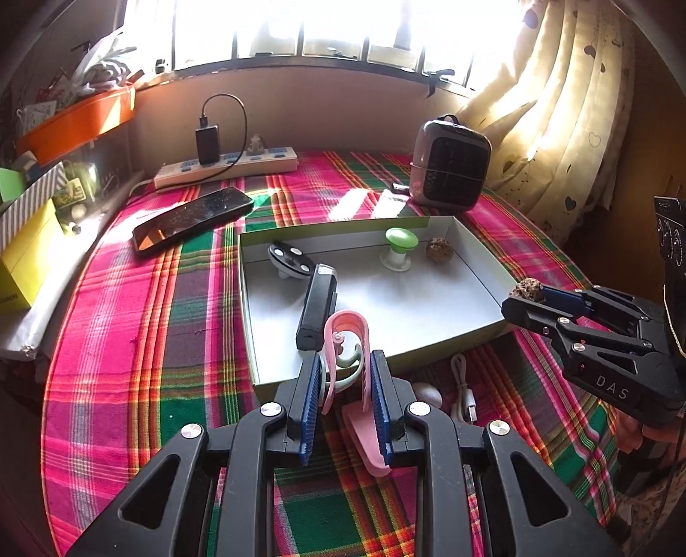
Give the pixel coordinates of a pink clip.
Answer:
(347, 343)

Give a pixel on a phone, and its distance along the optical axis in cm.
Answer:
(193, 218), 27.6 cm

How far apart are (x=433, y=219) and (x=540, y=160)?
64.3cm

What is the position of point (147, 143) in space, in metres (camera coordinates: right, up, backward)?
(-0.440, 0.332, -0.403)

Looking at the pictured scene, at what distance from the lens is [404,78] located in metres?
0.44

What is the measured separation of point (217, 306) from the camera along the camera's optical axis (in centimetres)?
20.7

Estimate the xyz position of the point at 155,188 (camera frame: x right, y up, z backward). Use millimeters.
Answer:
(-333, 182, -356)

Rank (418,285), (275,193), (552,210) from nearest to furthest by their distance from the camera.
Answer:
(418,285) → (275,193) → (552,210)

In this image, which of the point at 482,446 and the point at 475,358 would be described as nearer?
the point at 482,446

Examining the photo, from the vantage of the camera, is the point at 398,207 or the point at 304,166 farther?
the point at 304,166

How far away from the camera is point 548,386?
0.593 feet

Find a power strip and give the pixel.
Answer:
(246, 167)

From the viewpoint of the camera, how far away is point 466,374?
0.19m

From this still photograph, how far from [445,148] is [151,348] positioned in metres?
0.40

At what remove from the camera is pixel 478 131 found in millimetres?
496

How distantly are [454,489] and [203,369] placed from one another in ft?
0.58

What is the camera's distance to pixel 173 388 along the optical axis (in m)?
0.15

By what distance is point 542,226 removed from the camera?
2.476 feet

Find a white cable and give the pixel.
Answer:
(463,388)

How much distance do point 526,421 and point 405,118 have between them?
0.63 m

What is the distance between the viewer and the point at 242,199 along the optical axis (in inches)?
12.26
